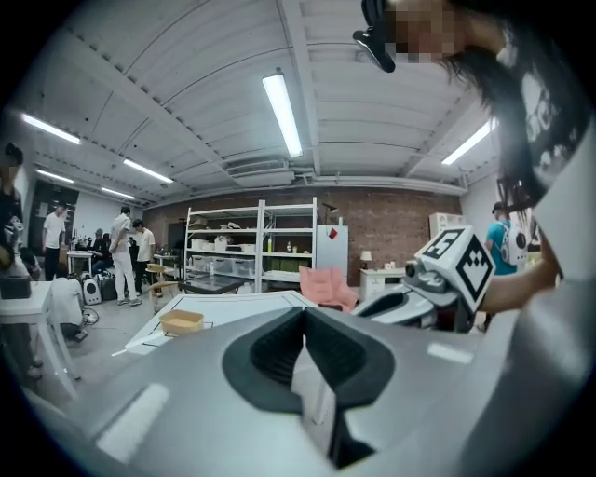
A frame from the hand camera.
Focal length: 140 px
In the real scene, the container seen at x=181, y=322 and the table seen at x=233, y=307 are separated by 0.30 m, point to point.
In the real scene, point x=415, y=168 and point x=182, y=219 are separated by 6.01 m, point to point.
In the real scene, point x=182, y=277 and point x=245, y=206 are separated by 2.83 m, point to point.
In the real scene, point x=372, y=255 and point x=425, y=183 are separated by 2.18 m, point to point.
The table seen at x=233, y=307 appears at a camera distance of 0.70 m.
